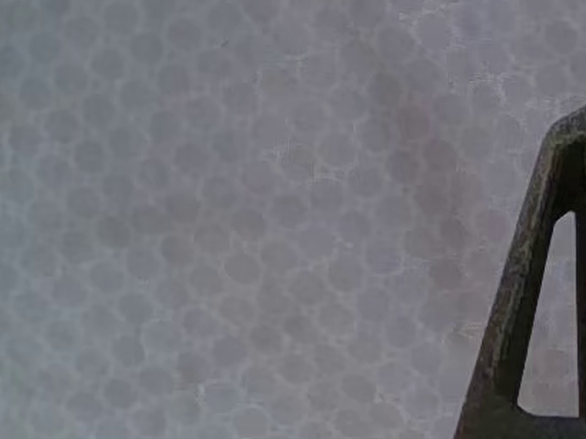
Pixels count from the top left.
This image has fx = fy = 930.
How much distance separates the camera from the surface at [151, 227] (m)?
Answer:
~0.196 m.
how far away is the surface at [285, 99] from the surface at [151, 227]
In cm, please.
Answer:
~3.7 cm.
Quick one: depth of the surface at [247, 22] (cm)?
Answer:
~18.7 cm.
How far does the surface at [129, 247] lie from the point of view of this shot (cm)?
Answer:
~19.7 cm.
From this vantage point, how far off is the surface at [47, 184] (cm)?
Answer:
~20.0 cm.
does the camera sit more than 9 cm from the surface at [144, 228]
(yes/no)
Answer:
Yes.
